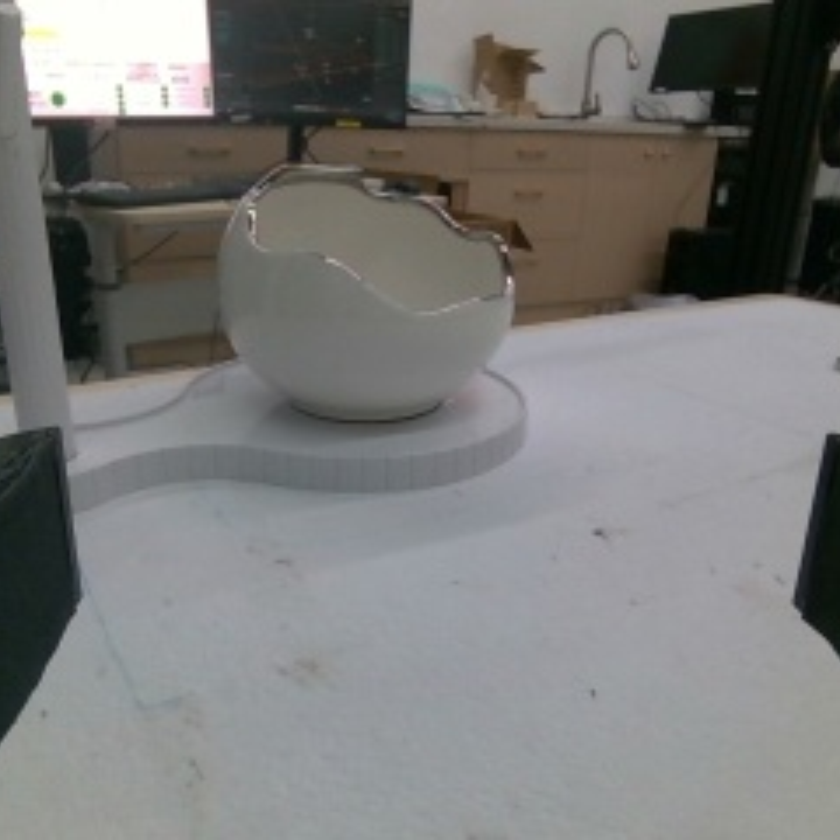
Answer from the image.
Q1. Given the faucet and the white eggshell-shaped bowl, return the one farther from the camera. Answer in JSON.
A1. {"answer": "faucet"}

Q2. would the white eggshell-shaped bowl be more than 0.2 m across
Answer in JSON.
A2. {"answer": false}

